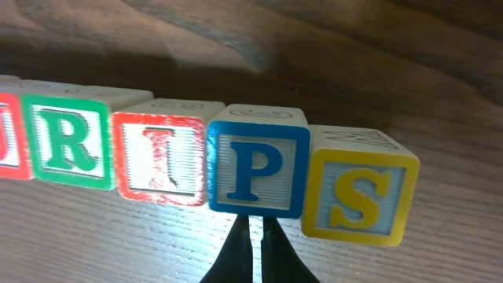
Operator: Is the cube at (x=364, y=168) at a distance of less than 2 cm from the tips of the gripper fingers?
Robot: No
